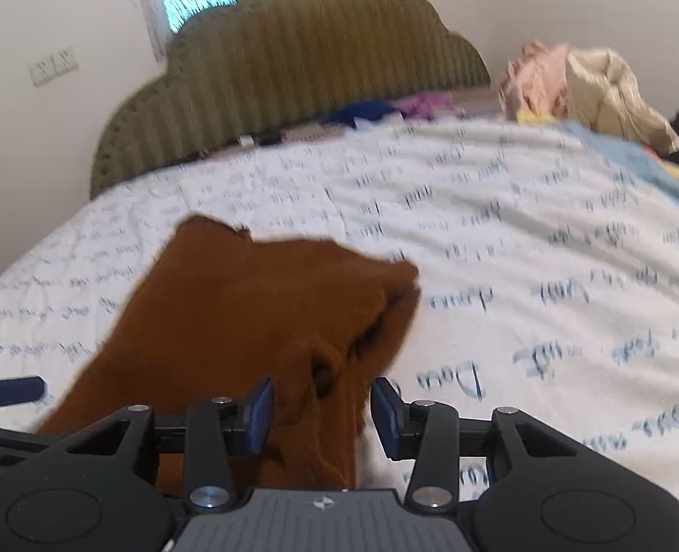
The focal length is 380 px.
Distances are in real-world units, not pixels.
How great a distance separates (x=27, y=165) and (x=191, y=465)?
54.96 inches

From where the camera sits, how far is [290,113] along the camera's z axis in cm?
137.8

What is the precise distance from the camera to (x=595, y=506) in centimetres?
4.5

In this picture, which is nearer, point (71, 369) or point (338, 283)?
point (338, 283)

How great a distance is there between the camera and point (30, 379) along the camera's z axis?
0.191 metres

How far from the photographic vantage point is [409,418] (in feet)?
0.321

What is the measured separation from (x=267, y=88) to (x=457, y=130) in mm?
962

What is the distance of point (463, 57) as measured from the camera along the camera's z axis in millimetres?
1775

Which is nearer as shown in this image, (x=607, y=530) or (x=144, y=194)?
(x=607, y=530)

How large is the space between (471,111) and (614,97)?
2.141 feet

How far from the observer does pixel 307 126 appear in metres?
1.304

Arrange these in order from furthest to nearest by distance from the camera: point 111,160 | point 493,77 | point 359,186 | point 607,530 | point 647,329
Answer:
point 493,77, point 111,160, point 359,186, point 647,329, point 607,530

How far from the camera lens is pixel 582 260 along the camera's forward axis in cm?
24.8

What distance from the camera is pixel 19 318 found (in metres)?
0.349

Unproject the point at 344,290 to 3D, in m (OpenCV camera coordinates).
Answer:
(0.003, 0.008, 0.219)

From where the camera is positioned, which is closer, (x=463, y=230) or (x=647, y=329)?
(x=647, y=329)

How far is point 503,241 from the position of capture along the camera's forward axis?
29.9 centimetres

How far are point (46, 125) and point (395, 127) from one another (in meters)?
1.128

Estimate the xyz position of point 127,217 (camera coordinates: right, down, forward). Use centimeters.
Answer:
(-35.3, -10.2, 56.2)

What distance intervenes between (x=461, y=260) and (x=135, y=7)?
1.412m

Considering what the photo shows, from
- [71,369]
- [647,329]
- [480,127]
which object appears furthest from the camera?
[480,127]

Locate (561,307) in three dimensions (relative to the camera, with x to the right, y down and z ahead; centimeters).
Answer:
(14.5, 1.8, 21.8)

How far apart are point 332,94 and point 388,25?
1.576 ft
